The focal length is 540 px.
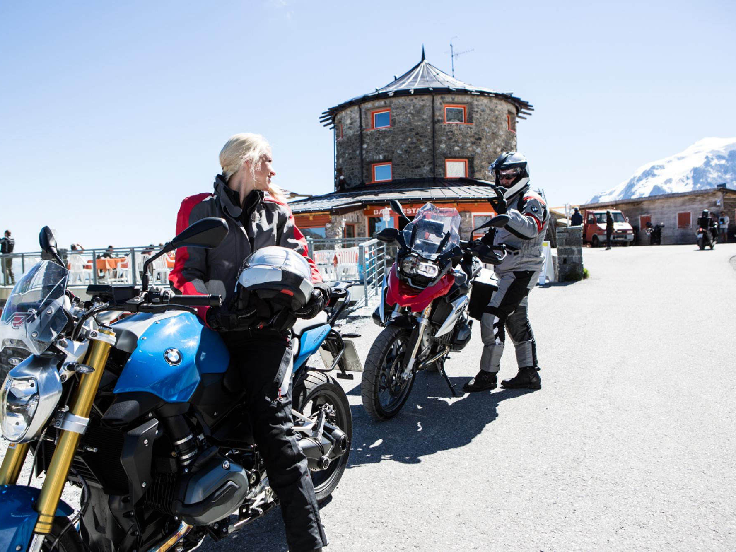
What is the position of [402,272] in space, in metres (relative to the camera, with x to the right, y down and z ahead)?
(0.29, -0.03, 4.48)

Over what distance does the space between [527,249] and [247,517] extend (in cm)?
379

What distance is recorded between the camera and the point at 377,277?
11.8 m

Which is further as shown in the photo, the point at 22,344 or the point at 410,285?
the point at 410,285

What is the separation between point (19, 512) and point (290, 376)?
3.77 ft

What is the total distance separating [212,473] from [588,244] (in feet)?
108

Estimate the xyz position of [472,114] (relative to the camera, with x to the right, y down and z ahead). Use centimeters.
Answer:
(551, -851, 2873)

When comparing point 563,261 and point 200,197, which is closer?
point 200,197

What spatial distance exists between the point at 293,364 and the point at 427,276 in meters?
1.96

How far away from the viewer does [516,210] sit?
496 cm

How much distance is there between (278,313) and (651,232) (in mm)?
38129

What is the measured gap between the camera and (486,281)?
5.39m

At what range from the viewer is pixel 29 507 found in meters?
1.67

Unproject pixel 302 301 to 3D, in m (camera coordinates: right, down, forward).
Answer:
(-0.27, 0.10, 2.24)

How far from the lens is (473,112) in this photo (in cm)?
2873

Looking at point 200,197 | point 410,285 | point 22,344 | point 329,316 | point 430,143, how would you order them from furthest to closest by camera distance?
point 430,143, point 410,285, point 329,316, point 200,197, point 22,344

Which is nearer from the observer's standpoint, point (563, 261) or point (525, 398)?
point (525, 398)

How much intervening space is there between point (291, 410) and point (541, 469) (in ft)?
6.38

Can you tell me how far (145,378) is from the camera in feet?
6.24

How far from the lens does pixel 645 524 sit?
9.37ft

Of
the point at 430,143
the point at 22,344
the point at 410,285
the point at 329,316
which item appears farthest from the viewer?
the point at 430,143

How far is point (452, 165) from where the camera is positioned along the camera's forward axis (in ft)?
94.4

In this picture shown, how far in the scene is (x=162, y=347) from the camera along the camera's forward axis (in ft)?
6.49
